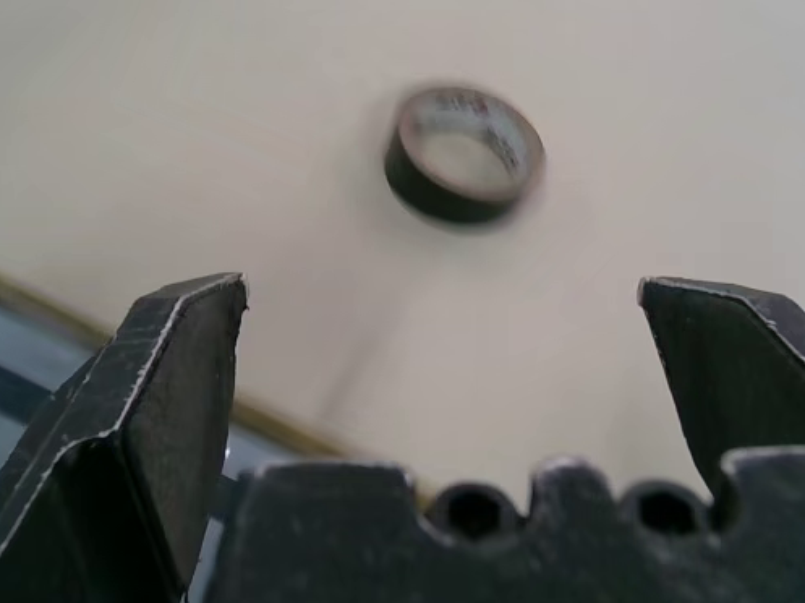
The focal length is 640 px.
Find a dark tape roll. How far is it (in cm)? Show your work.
Pixel: (465, 158)
Edge pixels: (394, 135), (538, 178)
Apparent size = sqrt((538 - 394)**2 + (178 - 135)**2) = 150 px
Real size ~ 5.2 cm
Distance = focal length * real size / apparent size = 640 * 5.2 / 150 = 22.2 cm
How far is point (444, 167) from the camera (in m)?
0.222
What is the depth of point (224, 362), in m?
0.091
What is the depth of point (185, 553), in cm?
6.8
